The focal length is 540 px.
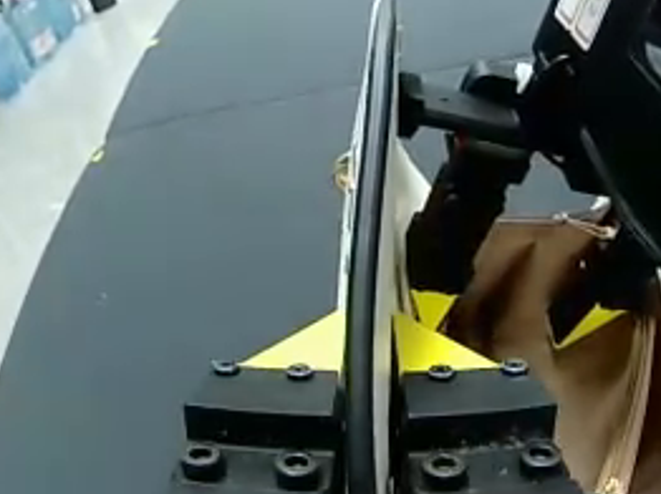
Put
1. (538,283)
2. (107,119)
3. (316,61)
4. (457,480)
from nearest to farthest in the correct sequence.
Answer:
(457,480) < (538,283) < (316,61) < (107,119)

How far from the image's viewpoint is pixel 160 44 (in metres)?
0.739

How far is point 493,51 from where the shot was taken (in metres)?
0.526

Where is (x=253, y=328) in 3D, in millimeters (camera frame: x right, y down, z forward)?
(-54, 59, 373)

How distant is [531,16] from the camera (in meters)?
0.557

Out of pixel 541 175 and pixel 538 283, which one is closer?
pixel 538 283

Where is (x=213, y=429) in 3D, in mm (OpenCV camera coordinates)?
(-19, 31, 84)

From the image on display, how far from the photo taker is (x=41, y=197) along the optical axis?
2035 millimetres

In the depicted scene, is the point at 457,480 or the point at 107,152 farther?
the point at 107,152

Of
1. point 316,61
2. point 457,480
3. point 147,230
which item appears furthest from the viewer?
point 316,61

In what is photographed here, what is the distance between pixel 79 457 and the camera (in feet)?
1.077

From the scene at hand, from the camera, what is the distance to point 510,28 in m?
0.546

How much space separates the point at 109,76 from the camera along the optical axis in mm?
2640

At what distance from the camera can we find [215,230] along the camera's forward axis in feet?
1.464

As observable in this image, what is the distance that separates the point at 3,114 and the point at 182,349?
3.061m

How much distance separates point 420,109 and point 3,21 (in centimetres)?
349.1

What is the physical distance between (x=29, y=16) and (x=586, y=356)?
3613mm

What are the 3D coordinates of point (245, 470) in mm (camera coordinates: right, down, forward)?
(-13, 35, 78)

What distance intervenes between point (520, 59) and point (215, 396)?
0.516 m

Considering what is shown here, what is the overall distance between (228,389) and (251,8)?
770 millimetres

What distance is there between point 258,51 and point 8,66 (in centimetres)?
291.7

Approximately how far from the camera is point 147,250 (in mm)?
450

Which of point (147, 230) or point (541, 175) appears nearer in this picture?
point (541, 175)
